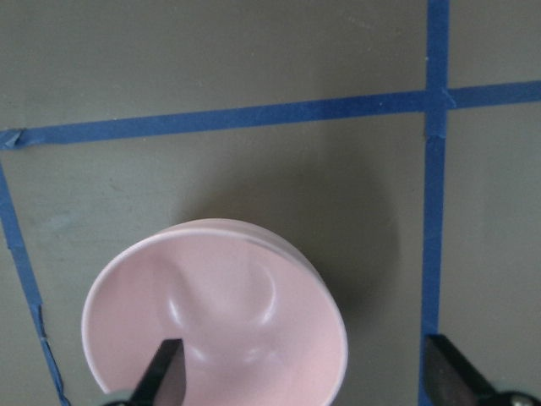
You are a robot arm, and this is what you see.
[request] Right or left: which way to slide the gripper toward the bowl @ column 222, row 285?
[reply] left
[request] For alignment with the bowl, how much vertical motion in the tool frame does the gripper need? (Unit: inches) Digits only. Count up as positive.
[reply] +0.2
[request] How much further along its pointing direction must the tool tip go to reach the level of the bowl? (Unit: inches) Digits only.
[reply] 2.4
